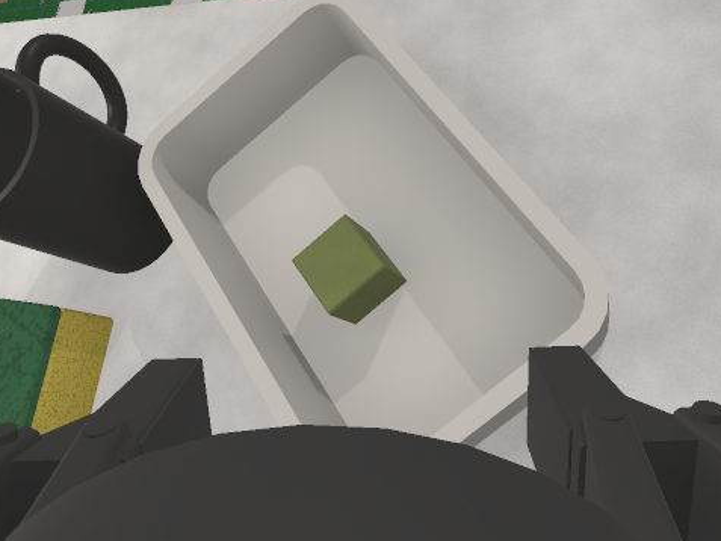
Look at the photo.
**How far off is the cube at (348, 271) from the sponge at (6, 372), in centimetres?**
17.5 cm.

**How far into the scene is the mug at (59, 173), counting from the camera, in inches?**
10.6 in.

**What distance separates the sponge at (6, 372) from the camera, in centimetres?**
30.7 cm.

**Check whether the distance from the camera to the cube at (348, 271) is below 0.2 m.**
No.

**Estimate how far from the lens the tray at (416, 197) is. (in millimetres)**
290 mm.

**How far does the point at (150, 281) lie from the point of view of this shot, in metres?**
0.340 m.

